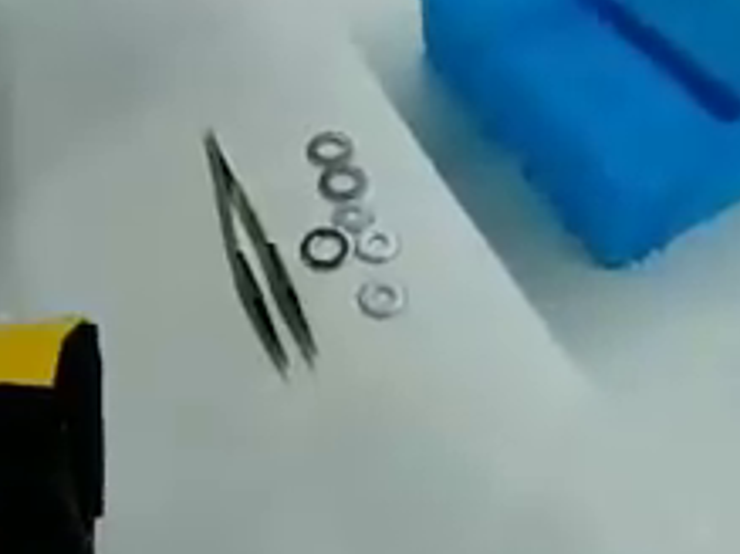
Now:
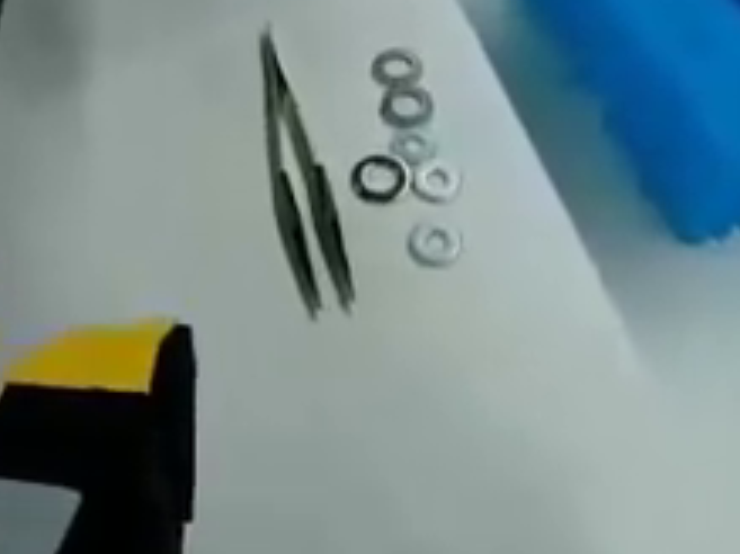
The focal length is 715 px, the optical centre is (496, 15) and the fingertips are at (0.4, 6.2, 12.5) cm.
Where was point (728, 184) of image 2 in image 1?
[639, 212]
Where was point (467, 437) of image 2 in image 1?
[432, 463]
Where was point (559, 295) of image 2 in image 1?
[498, 330]
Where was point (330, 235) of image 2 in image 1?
[288, 302]
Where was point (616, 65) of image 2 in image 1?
[527, 123]
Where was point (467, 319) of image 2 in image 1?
[418, 361]
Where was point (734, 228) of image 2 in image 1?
[653, 250]
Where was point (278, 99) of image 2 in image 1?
[227, 190]
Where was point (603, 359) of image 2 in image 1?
[544, 383]
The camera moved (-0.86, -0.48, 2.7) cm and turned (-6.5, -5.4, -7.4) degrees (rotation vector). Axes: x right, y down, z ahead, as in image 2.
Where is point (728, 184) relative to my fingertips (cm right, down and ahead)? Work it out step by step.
Match in image 1: (639, 212)
Lens distortion: too large to triangulate
Depth ≈ 18.6 cm
Right of the camera ≈ 6.4 cm
Down from the camera ≈ 4.7 cm
Offset = (right, down, depth) − fingertips = (6.4, 4.7, 18.6) − (0.4, 6.2, 12.5) = (6.0, -1.5, 6.1) cm
Between the fingers? no
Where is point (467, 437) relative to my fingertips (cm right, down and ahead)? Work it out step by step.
Match in image 1: (432, 463)
Lens distortion: too large to triangulate
Depth ≈ 16.5 cm
Right of the camera ≈ -0.7 cm
Down from the camera ≈ 11.1 cm
Offset = (right, down, depth) − fingertips = (-0.7, 11.1, 16.5) − (0.4, 6.2, 12.5) = (-1.1, 4.9, 4.0) cm
Between the fingers? no
